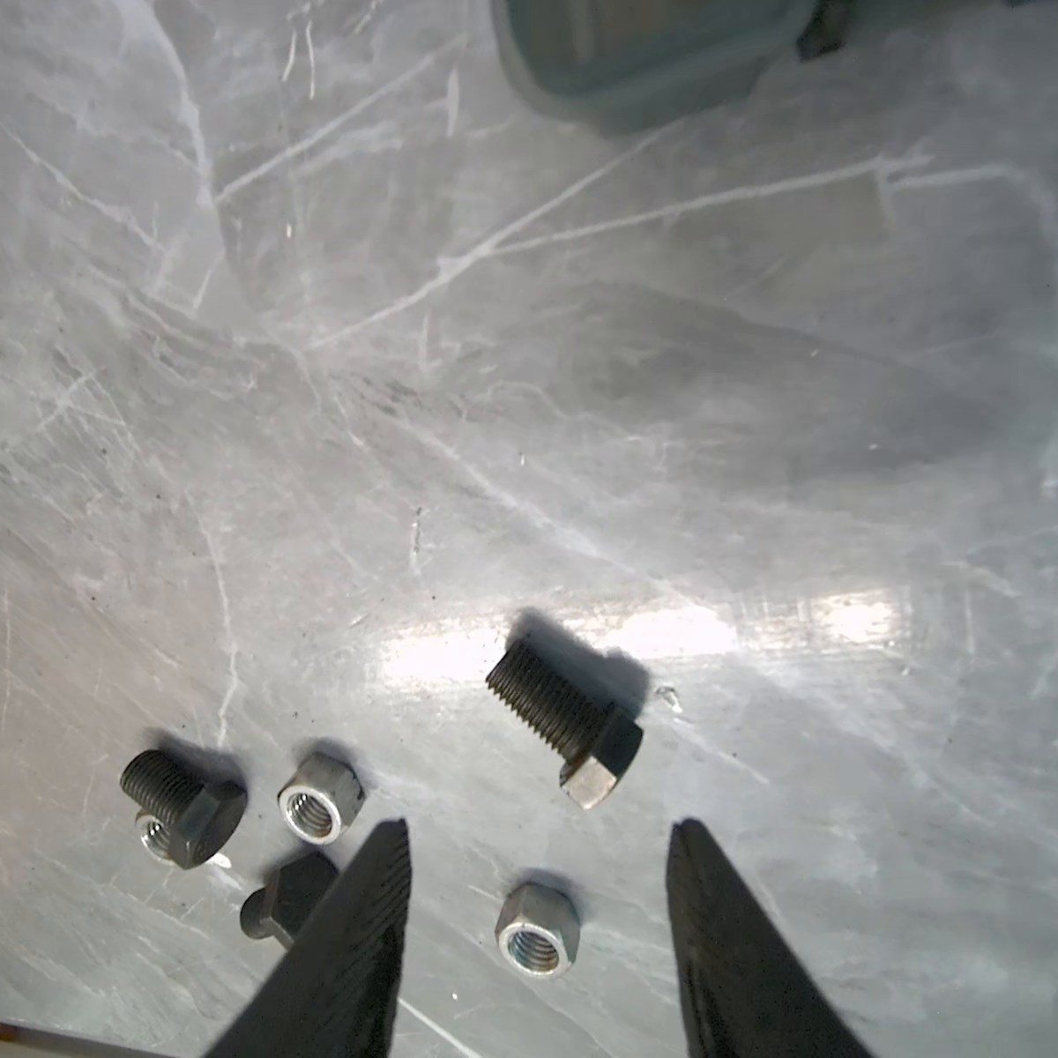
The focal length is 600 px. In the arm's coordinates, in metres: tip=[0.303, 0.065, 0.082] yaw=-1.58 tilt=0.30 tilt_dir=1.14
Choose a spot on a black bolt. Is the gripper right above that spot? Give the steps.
Black bolt: pixel (196, 806)
Going straight down, the gripper lands at: (603, 626)
Offset right in the picture ≈ -0.133 m
Offset up in the picture ≈ -0.075 m
Picture right, in the arm's axes = (cos(yaw), sin(yaw)) = (cos(-1.58), sin(-1.58)) = (-0.009, -1.000)
Picture up, in the arm's axes = (-sin(yaw), cos(yaw)) = (1.000, -0.009)
Move = offset right × picture right + offset up × picture up = -0.133 × (-0.009, -1.000) + (-0.075) × (1.000, -0.009) = (-0.074, 0.134) m
Target = tip + move = (0.303, 0.065) + (-0.074, 0.134) = (0.229, 0.199) m
Length of the move = √((-0.074)² + 0.134²) = 0.153 m
Lined up (within 0.02 m)? 0.153 ≥ 0.02, so no
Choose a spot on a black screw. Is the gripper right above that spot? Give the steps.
Black screw: pixel (595, 736)
Going straight down, the gripper lands at: (603, 626)
Offset right in the picture ≈ 0.002 m
Offset up in the picture ≈ -0.019 m
Picture right, in the arm's axes = (cos(yaw), sin(yaw)) = (cos(-1.58), sin(-1.58)) = (-0.009, -1.000)
Picture up, in the arm's axes = (-sin(yaw), cos(yaw)) = (1.000, -0.009)
Move = offset right × picture right + offset up × picture up = 0.002 × (-0.009, -1.000) + (-0.019) × (1.000, -0.009) = (-0.019, -0.002) m
Target = tip + move = (0.303, 0.065) + (-0.019, -0.002) = (0.284, 0.063) m
Length of the move = √((-0.019)² + (-0.002)²) = 0.019 m
Lined up (within 0.02 m)? 0.019 < 0.02, so yes
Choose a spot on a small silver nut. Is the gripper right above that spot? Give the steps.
Small silver nut: pixel (536, 931)
Going straight down, the gripper lands at: (603, 626)
Offset right in the picture ≈ -0.016 m
Offset up in the picture ≈ -0.098 m
Picture right, in the arm's axes = (cos(yaw), sin(yaw)) = (cos(-1.58), sin(-1.58)) = (-0.009, -1.000)
Picture up, in the arm's axes = (-sin(yaw), cos(yaw)) = (1.000, -0.009)
Move = offset right × picture right + offset up × picture up = -0.016 × (-0.009, -1.000) + (-0.098) × (1.000, -0.009) = (-0.098, 0.017) m
Target = tip + move = (0.303, 0.065) + (-0.098, 0.017) = (0.205, 0.082) m
Length of the move = √((-0.098)² + 0.017²) = 0.099 m
Lined up (within 0.02 m)? 0.099 ≥ 0.02, so no
